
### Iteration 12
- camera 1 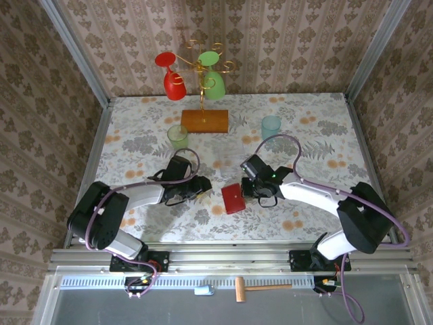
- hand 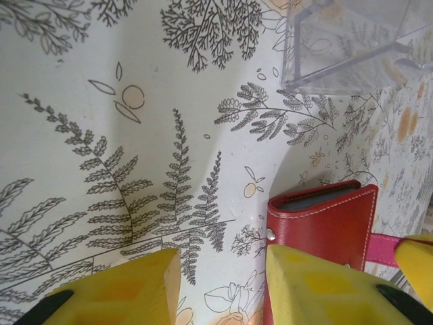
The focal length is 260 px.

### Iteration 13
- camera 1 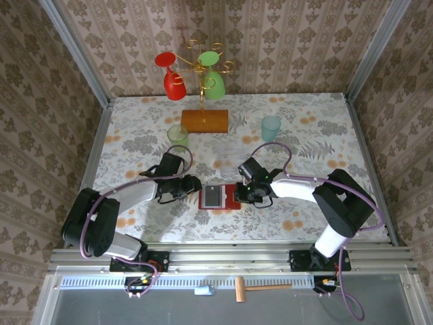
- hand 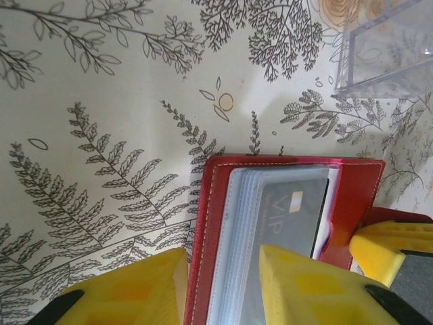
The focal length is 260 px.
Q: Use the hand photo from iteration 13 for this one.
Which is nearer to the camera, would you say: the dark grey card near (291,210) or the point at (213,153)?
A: The point at (213,153) is closest.
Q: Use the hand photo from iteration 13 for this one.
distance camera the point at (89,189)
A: About 0.088 meters.
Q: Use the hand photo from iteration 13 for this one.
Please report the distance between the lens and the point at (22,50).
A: I'd say 0.070 meters.
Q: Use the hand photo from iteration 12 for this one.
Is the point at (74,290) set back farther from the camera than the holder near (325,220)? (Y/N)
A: N
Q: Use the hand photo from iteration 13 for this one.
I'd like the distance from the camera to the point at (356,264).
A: Roughly 0.221 meters from the viewpoint.
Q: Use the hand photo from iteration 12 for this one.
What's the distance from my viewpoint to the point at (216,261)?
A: That's 0.127 meters.
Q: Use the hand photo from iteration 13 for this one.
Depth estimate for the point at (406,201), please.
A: About 0.263 meters.
